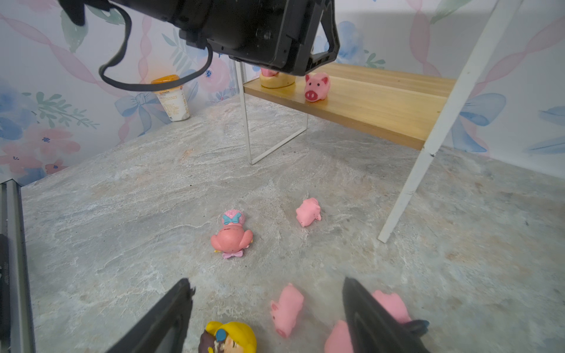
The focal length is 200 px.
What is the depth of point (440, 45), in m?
0.41
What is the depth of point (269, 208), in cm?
35.1
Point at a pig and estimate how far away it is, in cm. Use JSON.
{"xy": [285, 310], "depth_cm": 21.1}
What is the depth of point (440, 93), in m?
0.26
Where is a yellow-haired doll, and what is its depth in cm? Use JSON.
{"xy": [230, 337], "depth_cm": 19.3}
